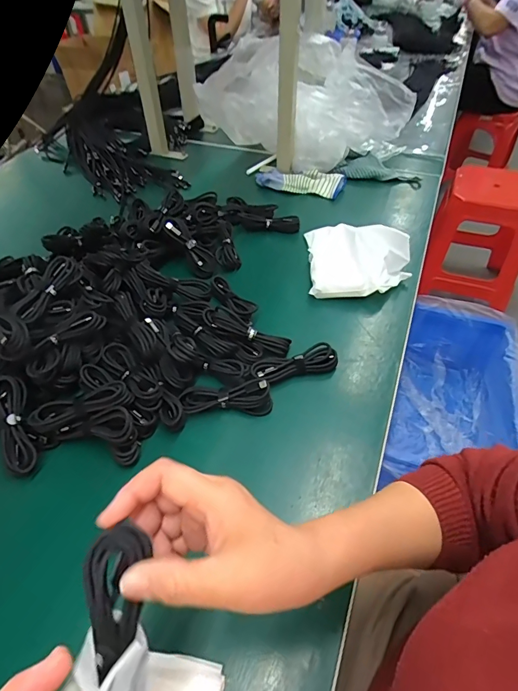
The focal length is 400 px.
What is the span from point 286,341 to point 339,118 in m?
0.534

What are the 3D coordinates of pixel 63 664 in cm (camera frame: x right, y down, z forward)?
(-9.7, 15.8, 19.8)

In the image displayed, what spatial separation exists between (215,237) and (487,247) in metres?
1.719

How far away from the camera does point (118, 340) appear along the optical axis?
1.773 ft

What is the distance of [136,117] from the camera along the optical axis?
1.051 m

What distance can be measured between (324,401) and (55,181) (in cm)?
82.8

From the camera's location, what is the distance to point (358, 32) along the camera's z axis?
1.462 meters

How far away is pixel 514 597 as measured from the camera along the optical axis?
21.0cm

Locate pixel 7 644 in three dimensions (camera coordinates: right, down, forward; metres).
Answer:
(-0.232, 0.275, 0.367)

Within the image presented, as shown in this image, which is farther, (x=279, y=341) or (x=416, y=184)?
(x=416, y=184)

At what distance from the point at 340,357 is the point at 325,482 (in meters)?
0.182

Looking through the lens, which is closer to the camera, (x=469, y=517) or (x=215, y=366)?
(x=469, y=517)

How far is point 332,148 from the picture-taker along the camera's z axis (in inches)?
32.64

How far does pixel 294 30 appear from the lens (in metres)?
0.693

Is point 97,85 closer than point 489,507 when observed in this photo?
No

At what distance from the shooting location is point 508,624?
0.200 metres

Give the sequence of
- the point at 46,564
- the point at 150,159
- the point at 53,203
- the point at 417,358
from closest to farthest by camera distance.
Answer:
the point at 46,564 → the point at 53,203 → the point at 150,159 → the point at 417,358

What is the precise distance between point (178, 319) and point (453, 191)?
147.9 cm

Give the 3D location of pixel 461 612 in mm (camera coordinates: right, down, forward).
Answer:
(114, 150, 225)

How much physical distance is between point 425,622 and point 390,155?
38.96 inches

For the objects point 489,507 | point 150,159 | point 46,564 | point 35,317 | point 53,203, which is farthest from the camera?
point 150,159

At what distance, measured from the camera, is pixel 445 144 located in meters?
0.984

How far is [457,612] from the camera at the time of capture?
22.7 cm
